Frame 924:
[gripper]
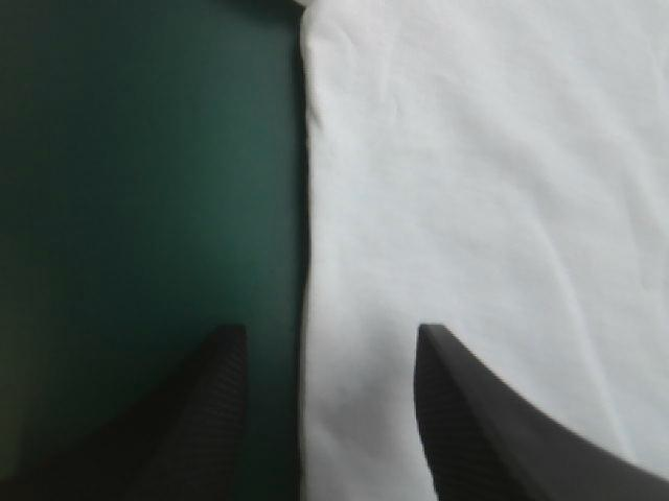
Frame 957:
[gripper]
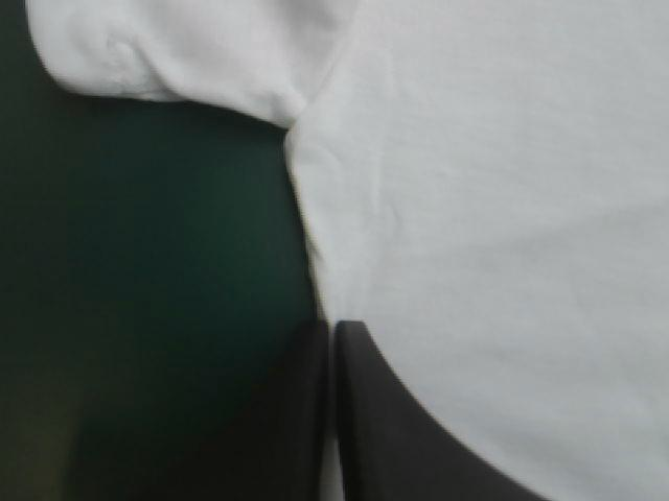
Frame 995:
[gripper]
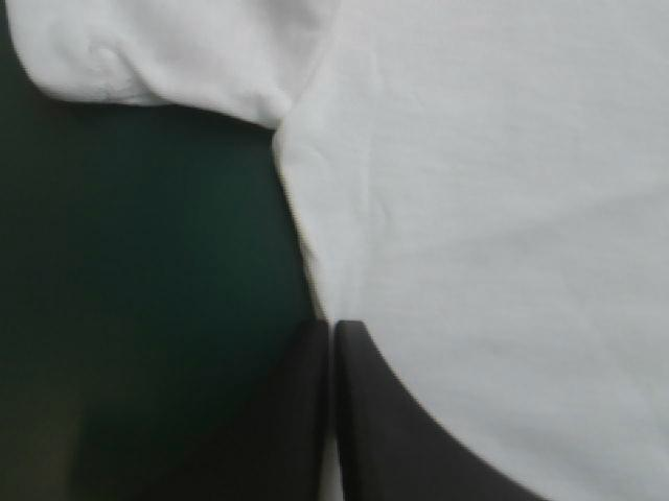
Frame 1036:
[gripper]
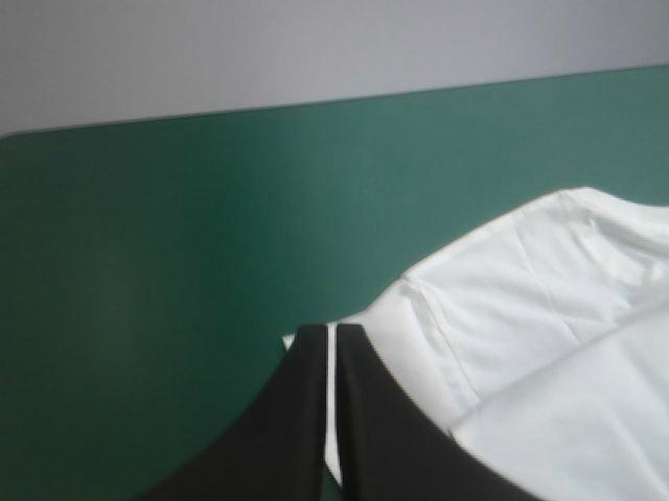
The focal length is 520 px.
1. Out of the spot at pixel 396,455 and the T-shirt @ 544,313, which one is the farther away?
T-shirt @ 544,313
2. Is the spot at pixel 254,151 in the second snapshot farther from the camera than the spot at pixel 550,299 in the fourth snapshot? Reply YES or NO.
NO
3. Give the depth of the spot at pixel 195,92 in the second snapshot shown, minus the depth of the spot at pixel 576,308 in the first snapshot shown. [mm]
-32
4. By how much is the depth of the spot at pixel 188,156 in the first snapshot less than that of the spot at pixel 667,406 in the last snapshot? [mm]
247
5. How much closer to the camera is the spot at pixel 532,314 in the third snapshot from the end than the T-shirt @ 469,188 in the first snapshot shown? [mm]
23
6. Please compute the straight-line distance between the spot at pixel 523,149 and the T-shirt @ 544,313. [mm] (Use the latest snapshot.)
175
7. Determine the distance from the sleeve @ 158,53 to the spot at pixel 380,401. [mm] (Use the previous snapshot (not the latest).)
92
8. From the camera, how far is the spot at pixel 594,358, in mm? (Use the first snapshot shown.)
151
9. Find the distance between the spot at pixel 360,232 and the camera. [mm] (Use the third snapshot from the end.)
126
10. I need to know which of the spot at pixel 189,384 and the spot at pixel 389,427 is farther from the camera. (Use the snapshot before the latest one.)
spot at pixel 189,384
